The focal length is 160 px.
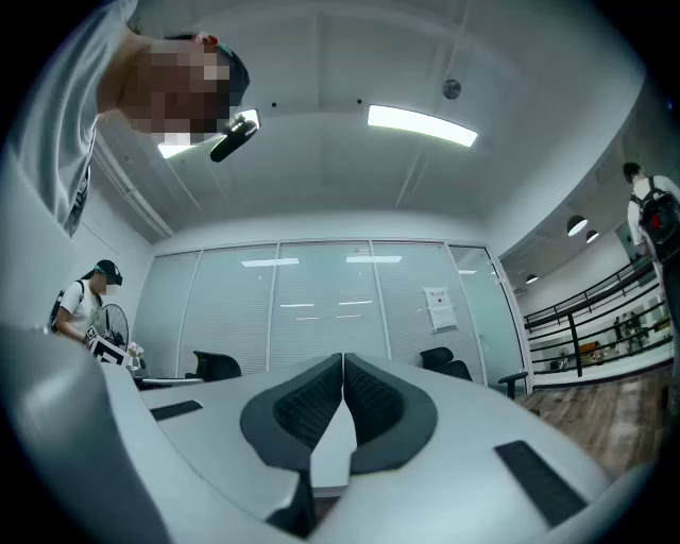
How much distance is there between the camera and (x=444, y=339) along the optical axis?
5.022 ft

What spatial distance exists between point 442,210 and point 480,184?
1.14 meters

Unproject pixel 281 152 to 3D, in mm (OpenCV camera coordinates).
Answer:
(-907, -1819, 2007)

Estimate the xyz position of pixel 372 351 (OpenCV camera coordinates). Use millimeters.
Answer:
(303, 760, 1448)

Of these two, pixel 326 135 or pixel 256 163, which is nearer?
pixel 326 135

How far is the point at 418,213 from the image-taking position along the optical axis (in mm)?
2409

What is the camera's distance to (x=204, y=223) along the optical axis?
2026 mm

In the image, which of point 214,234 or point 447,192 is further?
point 447,192

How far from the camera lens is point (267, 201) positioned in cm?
227.4

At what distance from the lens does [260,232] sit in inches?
78.94

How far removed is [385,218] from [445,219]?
1.17 metres

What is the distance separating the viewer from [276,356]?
1359 millimetres

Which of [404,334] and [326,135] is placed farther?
[326,135]

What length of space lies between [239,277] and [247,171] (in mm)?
1804

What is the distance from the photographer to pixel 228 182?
221.6cm

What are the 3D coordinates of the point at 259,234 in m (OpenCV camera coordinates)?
(-1.093, -0.517, 1.990)

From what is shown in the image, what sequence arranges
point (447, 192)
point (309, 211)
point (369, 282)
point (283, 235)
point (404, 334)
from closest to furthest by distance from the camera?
point (404, 334)
point (369, 282)
point (283, 235)
point (309, 211)
point (447, 192)

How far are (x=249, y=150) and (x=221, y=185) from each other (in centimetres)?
83.3

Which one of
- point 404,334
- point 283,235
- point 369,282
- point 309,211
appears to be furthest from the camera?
point 309,211

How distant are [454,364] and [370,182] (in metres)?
2.90

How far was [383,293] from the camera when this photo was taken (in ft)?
5.69

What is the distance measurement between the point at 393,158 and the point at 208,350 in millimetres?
3600

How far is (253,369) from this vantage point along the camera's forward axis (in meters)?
1.28
